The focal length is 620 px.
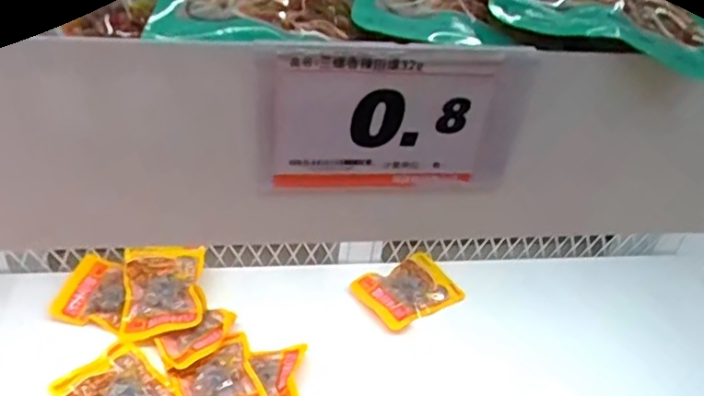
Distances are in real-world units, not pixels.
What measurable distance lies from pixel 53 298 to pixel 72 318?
33 mm

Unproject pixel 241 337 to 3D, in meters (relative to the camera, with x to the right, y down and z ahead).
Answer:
(-0.113, 0.143, 0.635)

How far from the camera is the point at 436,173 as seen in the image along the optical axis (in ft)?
0.83

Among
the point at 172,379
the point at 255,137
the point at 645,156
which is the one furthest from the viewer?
the point at 172,379

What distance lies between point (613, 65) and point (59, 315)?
0.60 metres

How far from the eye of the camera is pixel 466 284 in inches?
30.10

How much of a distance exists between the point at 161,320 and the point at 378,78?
1.619 feet

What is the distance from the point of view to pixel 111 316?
64.7 cm

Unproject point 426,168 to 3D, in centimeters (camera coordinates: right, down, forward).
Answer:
(3.0, -1.2, 24.9)

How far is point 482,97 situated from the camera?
0.23m

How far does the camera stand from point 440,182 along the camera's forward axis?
0.26 m

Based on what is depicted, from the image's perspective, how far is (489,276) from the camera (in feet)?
2.44

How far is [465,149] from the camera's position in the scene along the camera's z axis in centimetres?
24.8

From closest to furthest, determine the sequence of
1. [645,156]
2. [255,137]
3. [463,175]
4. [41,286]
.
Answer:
1. [255,137]
2. [463,175]
3. [645,156]
4. [41,286]

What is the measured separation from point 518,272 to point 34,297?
0.54m

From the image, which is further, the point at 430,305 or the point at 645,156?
the point at 430,305

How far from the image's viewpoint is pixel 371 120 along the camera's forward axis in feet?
0.76

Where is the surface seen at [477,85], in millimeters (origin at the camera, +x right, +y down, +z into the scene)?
(47, -42, 230)

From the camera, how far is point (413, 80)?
0.734ft

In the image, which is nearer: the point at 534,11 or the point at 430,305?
the point at 534,11

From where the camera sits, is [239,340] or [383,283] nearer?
[239,340]

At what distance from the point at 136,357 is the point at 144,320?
4.6 centimetres

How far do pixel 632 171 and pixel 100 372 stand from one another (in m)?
0.50
